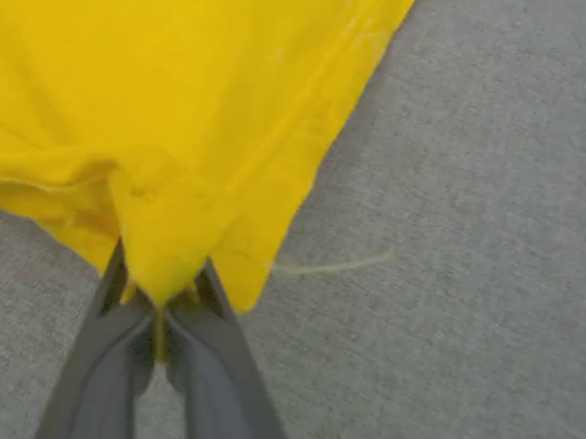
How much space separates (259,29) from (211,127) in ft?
0.15

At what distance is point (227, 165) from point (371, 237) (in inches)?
1.90

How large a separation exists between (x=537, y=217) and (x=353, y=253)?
0.06 meters

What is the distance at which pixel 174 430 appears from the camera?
0.442 feet

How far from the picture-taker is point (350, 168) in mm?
180

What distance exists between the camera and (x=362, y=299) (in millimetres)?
161

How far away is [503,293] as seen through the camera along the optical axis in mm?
174

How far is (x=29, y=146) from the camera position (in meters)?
0.15

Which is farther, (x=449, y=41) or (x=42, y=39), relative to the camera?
(x=449, y=41)

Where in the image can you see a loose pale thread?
(333,267)

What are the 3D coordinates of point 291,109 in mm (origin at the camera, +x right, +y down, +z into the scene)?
(-1, -37, 184)

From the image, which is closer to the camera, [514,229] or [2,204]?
[2,204]

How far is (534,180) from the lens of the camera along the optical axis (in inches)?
7.69

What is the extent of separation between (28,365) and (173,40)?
0.391 feet

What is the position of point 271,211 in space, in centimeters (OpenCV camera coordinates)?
(-0.7, -0.3, 16.6)

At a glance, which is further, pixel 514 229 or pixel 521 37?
pixel 521 37

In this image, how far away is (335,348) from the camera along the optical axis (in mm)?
153

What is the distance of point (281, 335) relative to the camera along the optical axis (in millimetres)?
151
